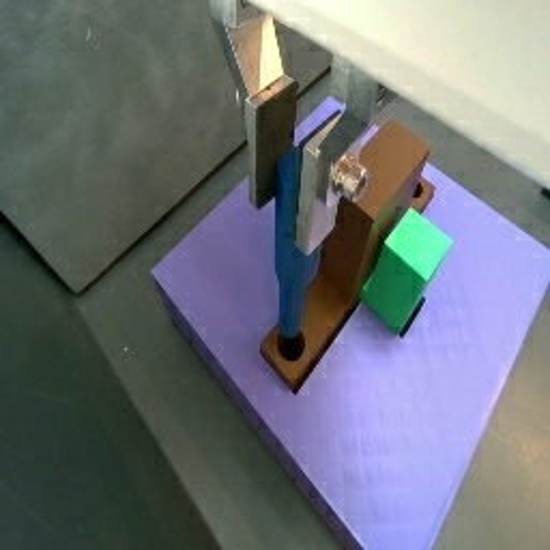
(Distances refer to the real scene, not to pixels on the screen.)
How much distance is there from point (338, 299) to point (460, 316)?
0.297 feet

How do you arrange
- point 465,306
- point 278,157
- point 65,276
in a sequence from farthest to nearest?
point 65,276, point 465,306, point 278,157

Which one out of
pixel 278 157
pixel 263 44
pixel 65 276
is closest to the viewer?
pixel 263 44

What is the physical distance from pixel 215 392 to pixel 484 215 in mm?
250

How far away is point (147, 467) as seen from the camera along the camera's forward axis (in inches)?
9.07

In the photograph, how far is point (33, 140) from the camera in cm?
28.7

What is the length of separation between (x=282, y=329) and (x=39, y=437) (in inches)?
5.37

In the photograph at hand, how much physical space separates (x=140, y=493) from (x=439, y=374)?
0.200m

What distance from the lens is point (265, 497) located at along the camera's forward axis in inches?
9.60

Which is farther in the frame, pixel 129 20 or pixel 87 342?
pixel 129 20

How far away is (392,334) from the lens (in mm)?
237

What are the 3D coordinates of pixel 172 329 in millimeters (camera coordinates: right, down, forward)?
(-86, 35, 303)

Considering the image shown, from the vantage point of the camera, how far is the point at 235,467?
25.3 cm

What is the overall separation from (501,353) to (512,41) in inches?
8.87

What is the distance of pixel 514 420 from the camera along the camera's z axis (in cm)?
26.4

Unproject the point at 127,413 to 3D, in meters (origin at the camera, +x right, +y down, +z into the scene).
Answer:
(-0.109, 0.079, 0.259)

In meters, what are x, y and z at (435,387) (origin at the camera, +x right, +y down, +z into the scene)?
(0.110, 0.055, 0.221)

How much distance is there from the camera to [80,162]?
12.11 inches

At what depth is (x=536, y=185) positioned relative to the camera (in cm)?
36.5

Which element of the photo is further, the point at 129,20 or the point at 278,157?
the point at 129,20

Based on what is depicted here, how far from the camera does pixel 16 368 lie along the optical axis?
0.185m

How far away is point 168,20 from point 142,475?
31.8cm

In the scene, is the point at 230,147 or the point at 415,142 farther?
the point at 230,147
